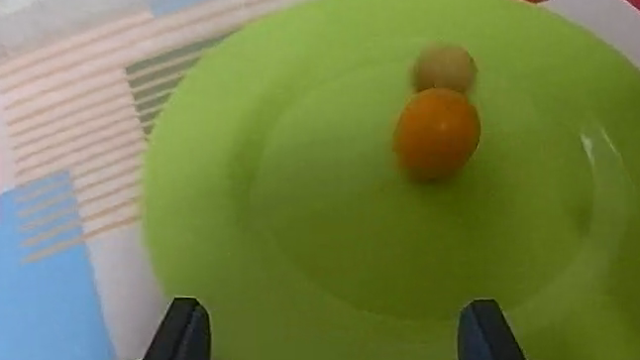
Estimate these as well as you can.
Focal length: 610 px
Query: To push the orange near (437, 127) off the farther of the photo's left and right edges, which side of it do I poke, right or left?
Result: right
Query: Scanning upward from the bottom edge of the image, which of the orange near (437, 127) or the pale tan round fruit near (442, 64) do you hit last?
Result: the pale tan round fruit
